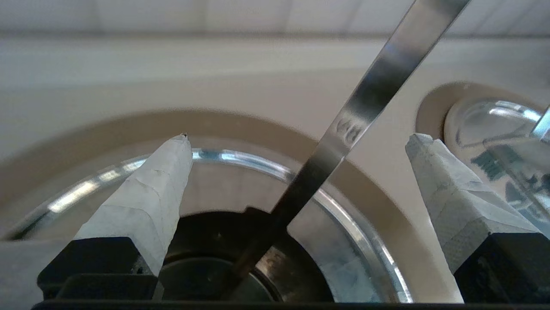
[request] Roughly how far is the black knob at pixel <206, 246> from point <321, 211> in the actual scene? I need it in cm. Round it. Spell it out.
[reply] Nine centimetres
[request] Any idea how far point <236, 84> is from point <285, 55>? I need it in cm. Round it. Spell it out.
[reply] Six centimetres
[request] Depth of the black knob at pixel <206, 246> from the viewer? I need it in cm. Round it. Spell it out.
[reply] Eighteen centimetres
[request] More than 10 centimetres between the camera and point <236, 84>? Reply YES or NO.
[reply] YES
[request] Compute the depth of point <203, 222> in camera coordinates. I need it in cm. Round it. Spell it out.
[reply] Eighteen centimetres
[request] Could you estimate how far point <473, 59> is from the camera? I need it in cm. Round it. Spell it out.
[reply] Thirty-nine centimetres
